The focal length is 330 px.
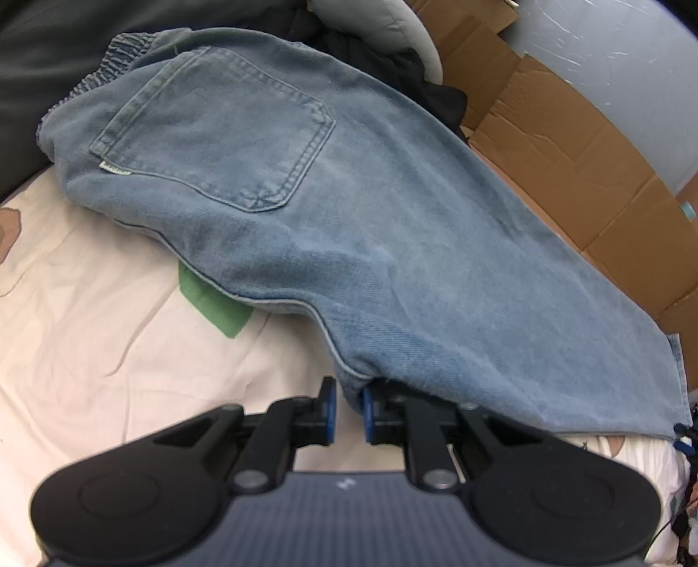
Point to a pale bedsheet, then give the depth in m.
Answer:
(109, 327), 0.147 m

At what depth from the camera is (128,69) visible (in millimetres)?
156

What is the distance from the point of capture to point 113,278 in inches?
6.37

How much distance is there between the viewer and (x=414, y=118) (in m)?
0.261

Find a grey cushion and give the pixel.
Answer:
(371, 17)

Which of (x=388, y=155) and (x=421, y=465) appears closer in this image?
(x=421, y=465)

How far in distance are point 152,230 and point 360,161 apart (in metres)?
0.163

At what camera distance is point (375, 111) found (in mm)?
250

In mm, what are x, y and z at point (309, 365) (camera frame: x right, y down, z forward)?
(-23, 37, 176)

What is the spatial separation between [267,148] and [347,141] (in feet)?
0.220

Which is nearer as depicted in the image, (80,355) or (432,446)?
(432,446)

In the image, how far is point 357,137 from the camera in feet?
0.799

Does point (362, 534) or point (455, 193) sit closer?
point (362, 534)

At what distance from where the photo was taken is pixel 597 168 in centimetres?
36.7

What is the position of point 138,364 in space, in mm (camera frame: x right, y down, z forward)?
(-115, 36, 144)

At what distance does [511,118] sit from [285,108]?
0.399 m

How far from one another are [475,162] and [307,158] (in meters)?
0.169

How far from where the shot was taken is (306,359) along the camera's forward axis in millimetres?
177

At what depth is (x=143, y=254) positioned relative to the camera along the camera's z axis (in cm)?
17.7
